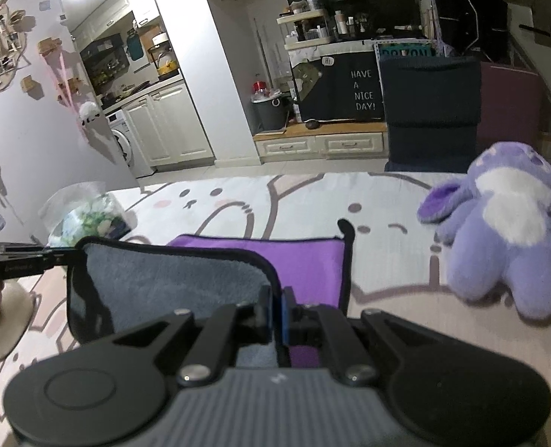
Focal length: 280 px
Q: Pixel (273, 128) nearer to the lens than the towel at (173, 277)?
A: no
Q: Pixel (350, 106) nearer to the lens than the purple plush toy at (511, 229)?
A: no
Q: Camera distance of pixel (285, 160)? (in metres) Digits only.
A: 2.175
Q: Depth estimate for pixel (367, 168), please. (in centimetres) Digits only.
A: 181.4
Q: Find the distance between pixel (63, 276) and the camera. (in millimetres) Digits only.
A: 445
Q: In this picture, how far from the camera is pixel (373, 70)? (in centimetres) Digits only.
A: 153.8
